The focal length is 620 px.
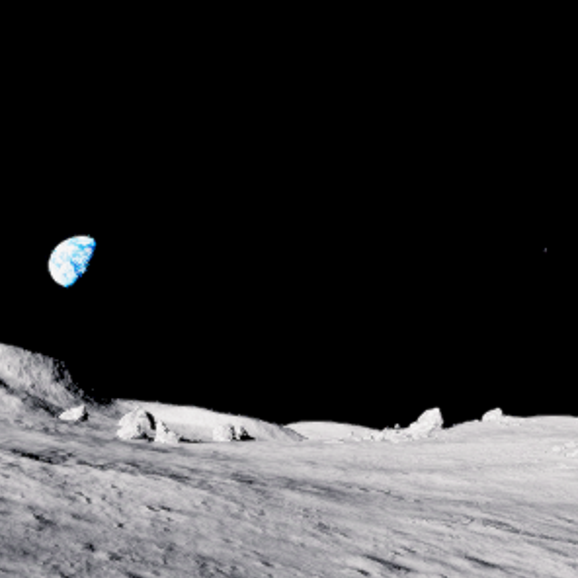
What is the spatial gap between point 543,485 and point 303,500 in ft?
65.1

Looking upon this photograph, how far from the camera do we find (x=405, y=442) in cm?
5883

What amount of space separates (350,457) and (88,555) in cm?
4113

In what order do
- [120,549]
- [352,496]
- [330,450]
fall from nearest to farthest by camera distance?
[120,549] → [352,496] → [330,450]

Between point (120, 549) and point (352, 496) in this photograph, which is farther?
point (352, 496)

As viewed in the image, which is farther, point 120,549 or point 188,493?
point 188,493

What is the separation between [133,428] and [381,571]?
5279cm

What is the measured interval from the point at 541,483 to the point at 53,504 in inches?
1223

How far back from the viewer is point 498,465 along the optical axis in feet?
147

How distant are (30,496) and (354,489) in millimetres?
18173

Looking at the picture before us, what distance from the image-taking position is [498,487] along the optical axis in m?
36.4

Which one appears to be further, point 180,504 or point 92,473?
point 92,473

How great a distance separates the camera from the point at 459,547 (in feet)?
59.0

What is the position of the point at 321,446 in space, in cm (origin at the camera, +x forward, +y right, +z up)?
(6101, 337, -1558)

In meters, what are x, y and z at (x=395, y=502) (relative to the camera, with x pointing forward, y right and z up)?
(27.13, 4.74, -9.44)

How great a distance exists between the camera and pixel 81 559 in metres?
11.8

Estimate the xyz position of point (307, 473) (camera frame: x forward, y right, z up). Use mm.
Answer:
(39619, 1320, -11833)

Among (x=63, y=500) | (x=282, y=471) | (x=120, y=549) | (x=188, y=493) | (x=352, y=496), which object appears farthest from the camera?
(x=282, y=471)

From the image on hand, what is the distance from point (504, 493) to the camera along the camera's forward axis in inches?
1350

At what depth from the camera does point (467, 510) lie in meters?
26.6

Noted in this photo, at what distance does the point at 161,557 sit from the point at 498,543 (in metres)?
11.6

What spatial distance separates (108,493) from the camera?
67.6 ft

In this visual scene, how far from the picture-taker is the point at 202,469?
3479 centimetres
